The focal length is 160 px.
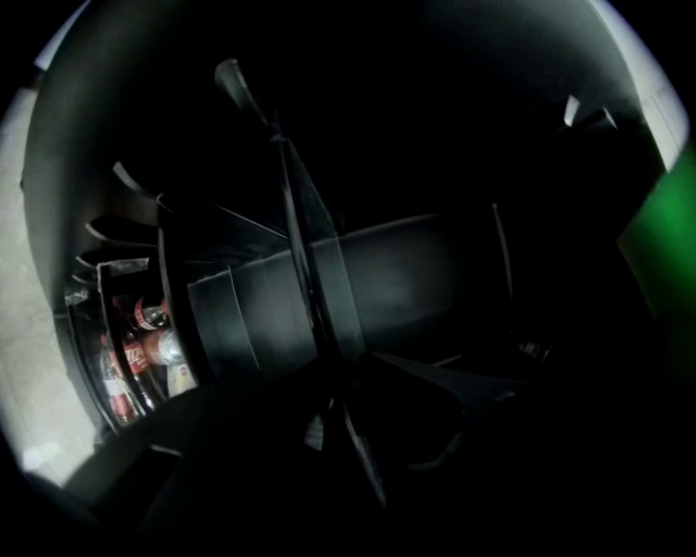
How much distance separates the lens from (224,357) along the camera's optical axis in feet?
0.95

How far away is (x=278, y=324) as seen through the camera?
284mm

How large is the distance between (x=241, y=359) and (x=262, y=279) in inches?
7.24

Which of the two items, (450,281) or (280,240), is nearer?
(280,240)

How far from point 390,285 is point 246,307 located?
275 millimetres

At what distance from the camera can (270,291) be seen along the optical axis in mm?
283

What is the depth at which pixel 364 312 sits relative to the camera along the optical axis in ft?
0.92

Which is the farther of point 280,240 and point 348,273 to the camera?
point 348,273

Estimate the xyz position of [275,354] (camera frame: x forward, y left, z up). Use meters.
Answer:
(0.286, 0.140, -0.152)

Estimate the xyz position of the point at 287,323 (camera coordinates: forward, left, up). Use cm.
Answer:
(28.3, 11.0, -8.7)

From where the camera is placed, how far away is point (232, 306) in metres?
0.29

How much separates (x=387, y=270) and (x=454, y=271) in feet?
0.41

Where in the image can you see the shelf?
(317,284)

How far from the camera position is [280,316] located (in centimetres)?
28.3

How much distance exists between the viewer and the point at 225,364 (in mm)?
290

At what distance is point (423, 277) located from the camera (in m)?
0.27

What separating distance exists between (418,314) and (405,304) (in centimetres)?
3.2
